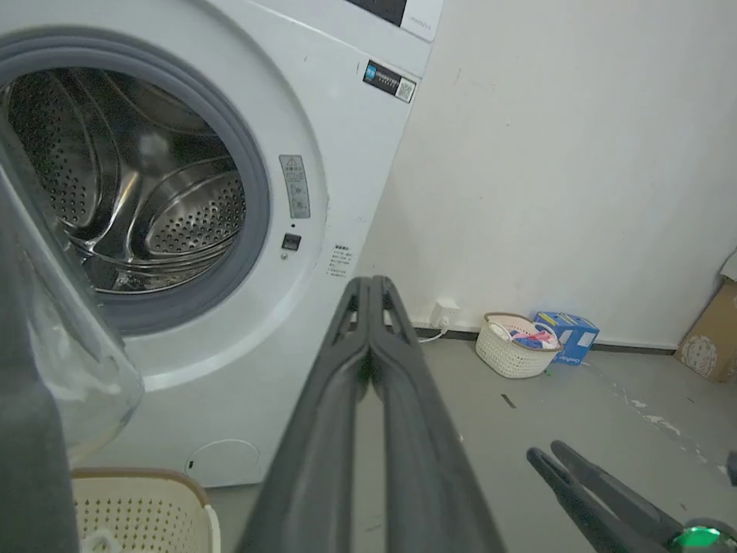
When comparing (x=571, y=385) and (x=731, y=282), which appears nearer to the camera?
(x=571, y=385)

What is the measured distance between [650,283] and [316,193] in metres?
1.839

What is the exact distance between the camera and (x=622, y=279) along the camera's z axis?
1614 millimetres

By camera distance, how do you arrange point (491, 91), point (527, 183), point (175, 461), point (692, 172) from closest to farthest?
point (175, 461), point (491, 91), point (527, 183), point (692, 172)

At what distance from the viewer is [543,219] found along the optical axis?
1322 millimetres

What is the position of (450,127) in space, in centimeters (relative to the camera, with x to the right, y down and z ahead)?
(23.3, -42.9, 106.4)

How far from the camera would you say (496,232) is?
129.2cm

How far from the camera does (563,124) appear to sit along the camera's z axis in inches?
45.60

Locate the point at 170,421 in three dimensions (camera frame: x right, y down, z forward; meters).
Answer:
(-0.281, 0.206, 0.539)

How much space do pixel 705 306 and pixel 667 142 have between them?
45.27 inches

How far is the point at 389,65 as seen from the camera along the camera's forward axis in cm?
41.8

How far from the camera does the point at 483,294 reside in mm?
1420

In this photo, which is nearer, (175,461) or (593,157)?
(175,461)

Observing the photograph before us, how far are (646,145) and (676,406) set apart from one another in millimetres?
1088

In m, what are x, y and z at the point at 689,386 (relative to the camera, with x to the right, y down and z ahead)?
(1.567, 0.541, 1.755)

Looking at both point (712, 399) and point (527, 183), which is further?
point (712, 399)

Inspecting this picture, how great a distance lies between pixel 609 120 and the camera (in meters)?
1.198

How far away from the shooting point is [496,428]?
1071 mm

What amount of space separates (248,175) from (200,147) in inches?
15.07

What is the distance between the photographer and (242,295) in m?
0.512

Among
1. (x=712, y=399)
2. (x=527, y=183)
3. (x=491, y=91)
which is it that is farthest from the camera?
(x=712, y=399)

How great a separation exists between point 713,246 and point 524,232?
3.813 feet

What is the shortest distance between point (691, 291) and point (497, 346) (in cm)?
128.0
